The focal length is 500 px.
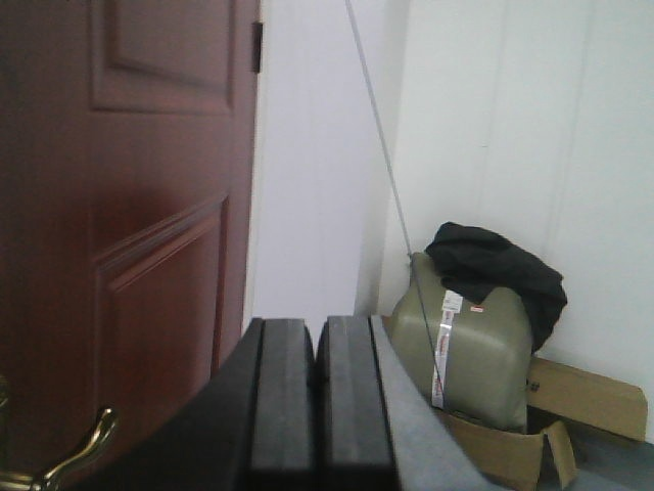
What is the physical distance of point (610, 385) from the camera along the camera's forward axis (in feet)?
7.44

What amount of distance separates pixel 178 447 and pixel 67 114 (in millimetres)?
409

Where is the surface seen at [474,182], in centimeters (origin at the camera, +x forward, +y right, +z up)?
(255.2, 80.0, 20.9)

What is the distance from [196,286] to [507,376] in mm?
1685

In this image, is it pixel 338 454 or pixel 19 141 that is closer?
pixel 338 454

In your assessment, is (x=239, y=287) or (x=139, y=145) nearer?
(x=139, y=145)

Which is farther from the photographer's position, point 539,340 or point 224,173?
point 539,340

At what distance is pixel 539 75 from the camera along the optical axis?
232.8cm

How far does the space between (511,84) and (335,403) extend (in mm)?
2578

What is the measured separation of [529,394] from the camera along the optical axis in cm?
226.6

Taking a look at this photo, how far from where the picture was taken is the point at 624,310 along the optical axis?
2.31m

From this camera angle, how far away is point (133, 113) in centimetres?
52.3

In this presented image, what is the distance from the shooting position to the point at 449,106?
2552 millimetres

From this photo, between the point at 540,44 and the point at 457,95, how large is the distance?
418 millimetres

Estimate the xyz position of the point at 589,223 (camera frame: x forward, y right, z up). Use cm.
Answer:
(233.4, 125.2, 0.3)

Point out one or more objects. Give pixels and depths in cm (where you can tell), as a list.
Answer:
- brown panelled door [134,205]: 55.1 cm
- brass lever handle [62,465]

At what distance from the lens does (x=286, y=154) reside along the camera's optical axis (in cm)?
132.4

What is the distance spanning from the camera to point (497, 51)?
2.39 metres
